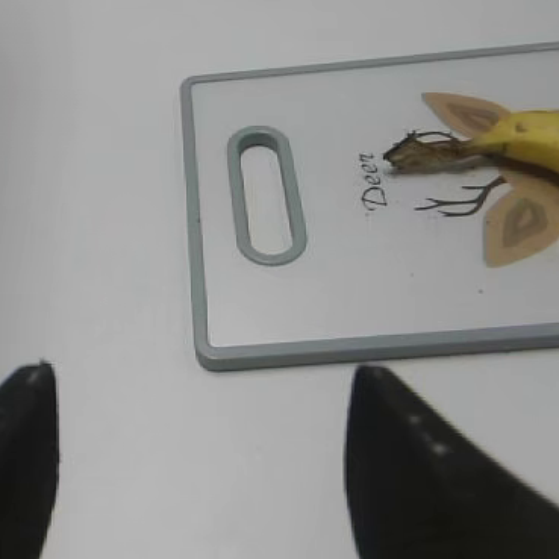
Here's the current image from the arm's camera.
is the board at pixel (376,276) more right than the gripper fingers
Yes or no?
Yes.

is the pale grey handle at pixel (252,137) more right than the gripper fingers
Yes or no?
Yes.

Please estimate how far the pale grey handle at pixel (252,137) lies ahead of the gripper tips along its pointing axis.
~14.6 inches.

What's the approach-axis offset to the board at pixel (376,276) from the fingertips?
~10.6 inches.

